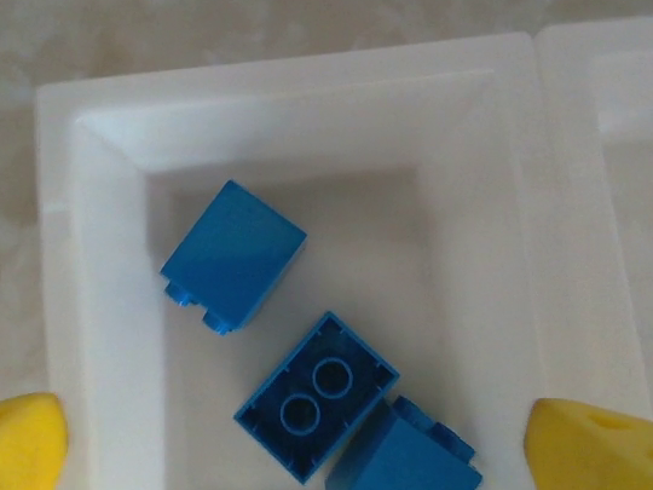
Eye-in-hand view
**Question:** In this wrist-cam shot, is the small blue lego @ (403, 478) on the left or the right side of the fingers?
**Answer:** right

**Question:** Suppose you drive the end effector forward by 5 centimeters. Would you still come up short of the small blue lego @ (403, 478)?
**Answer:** nope

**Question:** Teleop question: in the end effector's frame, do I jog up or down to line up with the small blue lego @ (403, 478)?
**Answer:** down

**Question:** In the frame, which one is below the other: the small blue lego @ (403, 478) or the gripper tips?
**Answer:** the small blue lego @ (403, 478)

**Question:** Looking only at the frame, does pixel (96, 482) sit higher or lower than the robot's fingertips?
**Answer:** lower

